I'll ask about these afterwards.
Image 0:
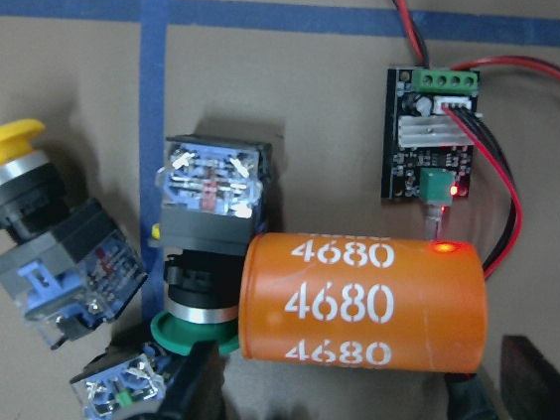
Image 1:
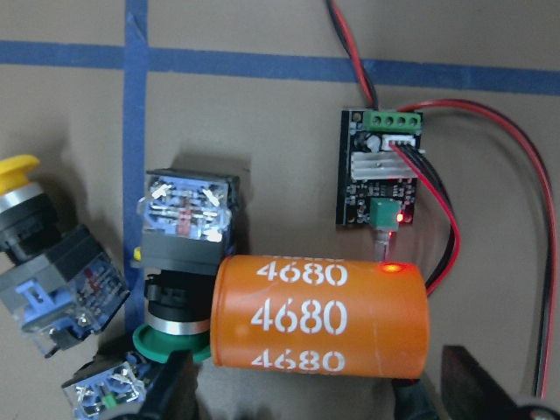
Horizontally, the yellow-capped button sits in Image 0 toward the left.
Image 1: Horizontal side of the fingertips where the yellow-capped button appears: left
